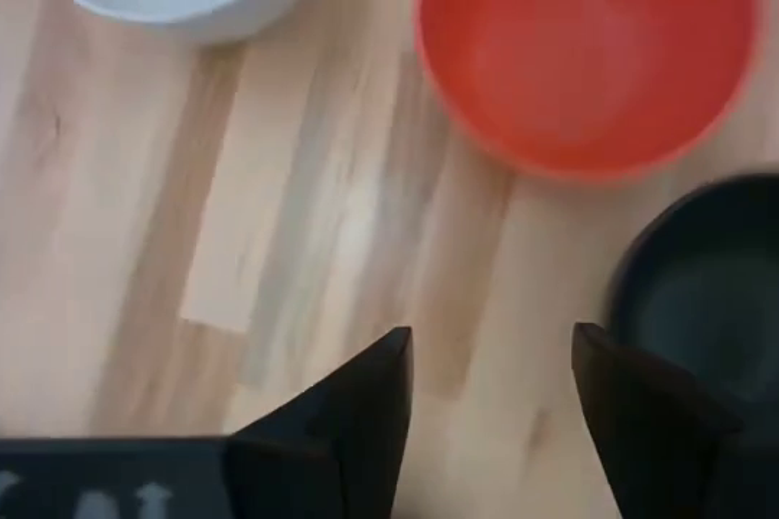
Which side edge, left or right, could the white bowl @ 204,22 reach only after the longer sideways trip?
=> right
A hand reaching in from which edge of the photo is less likely to knock the black bowl @ 758,290, left or right?
=> left
To push the white bowl @ 204,22 off the farther of the photo's left and right edges, which side of it do I poke, right or left?
=> left
